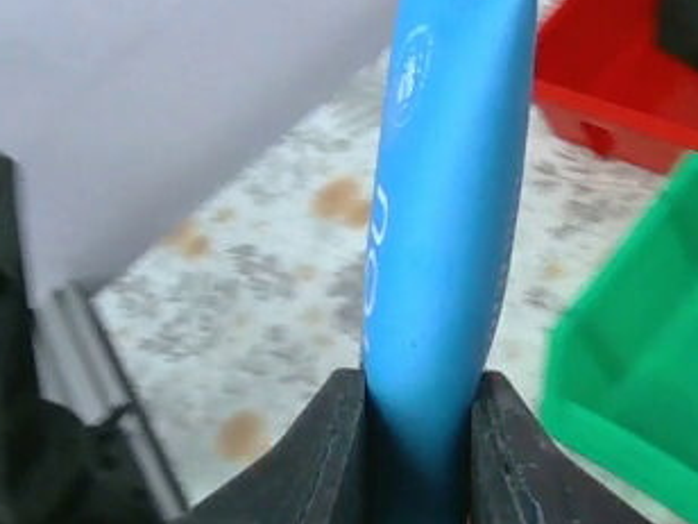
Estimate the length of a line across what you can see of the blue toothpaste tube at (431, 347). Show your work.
True span ≈ 1.6 cm
Edges: (364, 341), (488, 353)
Span in the image = √((488 - 364)² + (353 - 341)²) = 125 px
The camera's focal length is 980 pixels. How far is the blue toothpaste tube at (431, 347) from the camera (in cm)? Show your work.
Distance from the camera = focal length · true span / span in the image = 980 · 1.6 / 125 = 12.5 cm
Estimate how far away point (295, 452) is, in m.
0.10
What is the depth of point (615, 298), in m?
0.56
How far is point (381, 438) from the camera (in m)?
0.13
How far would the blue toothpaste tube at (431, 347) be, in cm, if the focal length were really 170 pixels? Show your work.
Distance from the camera = focal length · true span / span in the image = 170 · 1.6 / 125 = 2.2 cm
